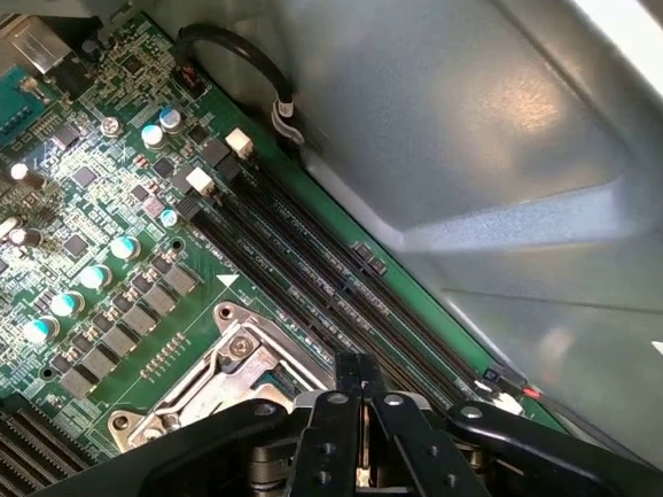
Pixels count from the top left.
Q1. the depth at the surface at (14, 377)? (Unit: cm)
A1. 16.0 centimeters.

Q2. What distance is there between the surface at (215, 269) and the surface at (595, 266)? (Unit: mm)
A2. 131 millimeters.

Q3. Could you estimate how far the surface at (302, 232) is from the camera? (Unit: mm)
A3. 182 millimeters.

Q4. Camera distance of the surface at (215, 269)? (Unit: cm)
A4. 17.6 centimeters.

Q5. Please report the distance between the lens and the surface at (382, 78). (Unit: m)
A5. 0.103 meters.

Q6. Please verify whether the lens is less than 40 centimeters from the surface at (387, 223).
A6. Yes.

